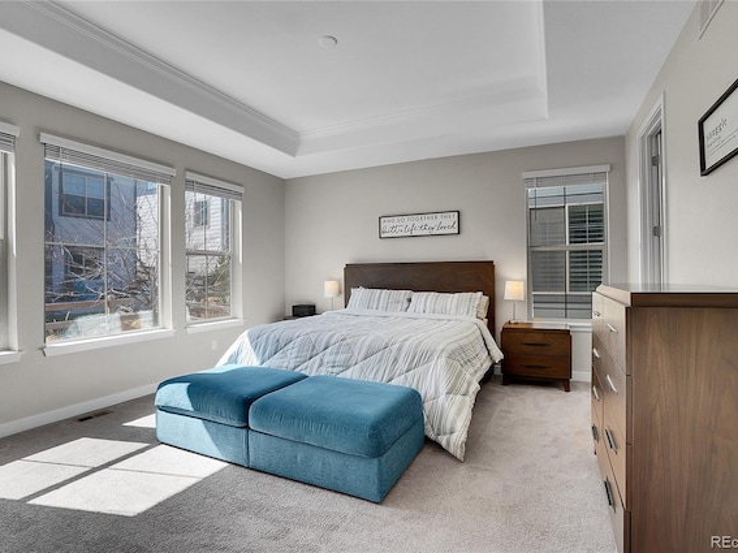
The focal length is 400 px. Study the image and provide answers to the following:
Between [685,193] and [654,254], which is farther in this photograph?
[654,254]

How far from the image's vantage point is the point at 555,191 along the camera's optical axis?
446cm

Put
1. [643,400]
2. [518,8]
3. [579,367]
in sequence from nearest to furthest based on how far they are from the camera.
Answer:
[643,400] < [518,8] < [579,367]

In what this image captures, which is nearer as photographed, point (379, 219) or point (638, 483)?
point (638, 483)

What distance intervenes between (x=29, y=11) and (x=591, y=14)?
327 cm

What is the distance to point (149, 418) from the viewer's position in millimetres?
3346

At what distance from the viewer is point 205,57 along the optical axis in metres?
3.13

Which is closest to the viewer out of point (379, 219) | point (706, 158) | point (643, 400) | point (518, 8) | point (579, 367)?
point (643, 400)

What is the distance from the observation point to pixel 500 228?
15.2 feet

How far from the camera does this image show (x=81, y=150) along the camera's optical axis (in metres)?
3.50

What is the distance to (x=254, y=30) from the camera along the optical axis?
278cm

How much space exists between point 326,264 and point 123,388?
2826 mm

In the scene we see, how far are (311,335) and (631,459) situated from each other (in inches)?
98.8

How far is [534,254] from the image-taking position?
15.0ft

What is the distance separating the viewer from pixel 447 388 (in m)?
2.68

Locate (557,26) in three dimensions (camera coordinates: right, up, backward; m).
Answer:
(1.10, 1.46, -2.33)

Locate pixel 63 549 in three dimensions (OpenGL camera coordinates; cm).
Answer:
(-131, -117, -176)

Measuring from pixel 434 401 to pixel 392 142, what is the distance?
2.84 meters

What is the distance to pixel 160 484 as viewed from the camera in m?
2.29

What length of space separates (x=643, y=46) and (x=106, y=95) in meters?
3.87

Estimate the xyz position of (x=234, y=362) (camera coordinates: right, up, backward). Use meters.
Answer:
(-1.17, -0.75, -3.56)

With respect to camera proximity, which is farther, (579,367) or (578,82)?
(579,367)

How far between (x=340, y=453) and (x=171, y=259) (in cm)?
311
